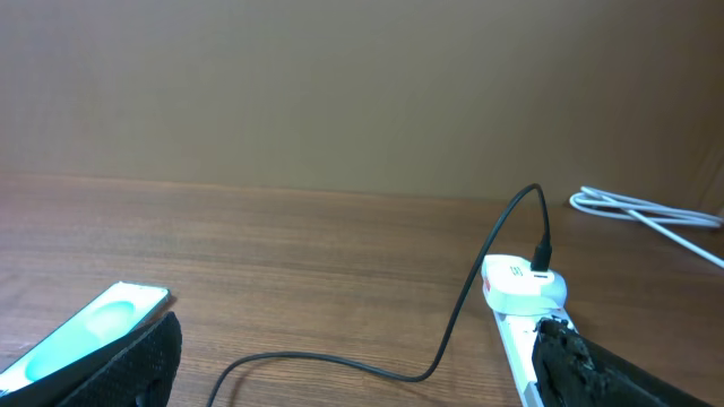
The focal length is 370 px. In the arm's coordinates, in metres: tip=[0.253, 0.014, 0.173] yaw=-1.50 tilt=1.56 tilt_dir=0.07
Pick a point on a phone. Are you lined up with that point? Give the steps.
Phone: at (129, 301)
Where the gripper would land if lowered straight down: below the image
Offset right in the image ≈ -0.224 m
Offset up in the image ≈ 0.215 m
Image right, in the arm's axes = (cos(yaw), sin(yaw)) = (cos(-1.50), sin(-1.50)) = (0.071, -0.997)
Image up, in the arm's axes = (-sin(yaw), cos(yaw)) = (0.997, 0.071)
Move = offset right * image right + offset up * image up = -0.224 * (0.071, -0.997) + 0.215 * (0.997, 0.071) = (0.198, 0.239) m
New position = tip + move = (0.253, 0.014) + (0.198, 0.239) = (0.451, 0.253) m
Distance to move = sqrt(0.198^2 + 0.239^2) = 0.310 m
Lined up (within 0.02 m)? 0.310 >= 0.02, so no
